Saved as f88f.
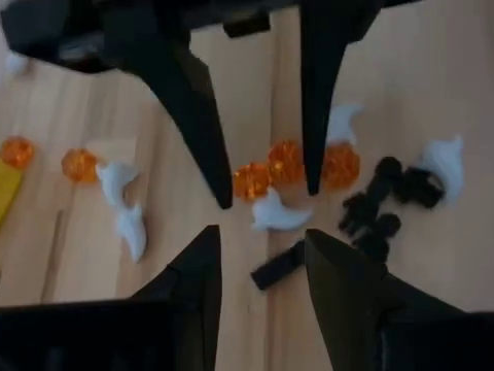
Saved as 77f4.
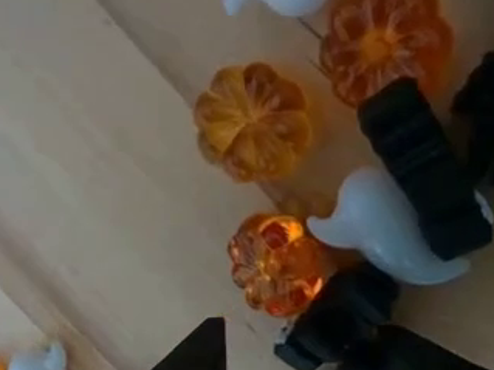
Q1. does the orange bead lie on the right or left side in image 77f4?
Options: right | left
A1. right

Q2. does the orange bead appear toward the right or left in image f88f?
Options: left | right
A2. left

